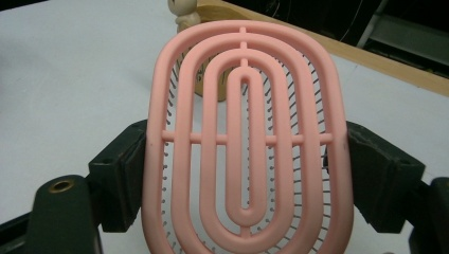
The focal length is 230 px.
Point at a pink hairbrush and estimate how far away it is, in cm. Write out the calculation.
Location: (247, 213)
Edges: (147, 137), (346, 137)
Span in the image = 346 − 147 = 199 px
Physical span ≈ 6.3 cm
Depth = focal length × physical span ÷ span in the image = 230 × 6.3 ÷ 199 = 7.3 cm
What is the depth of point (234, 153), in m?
0.076
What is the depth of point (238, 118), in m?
0.080
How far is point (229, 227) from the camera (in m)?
0.167
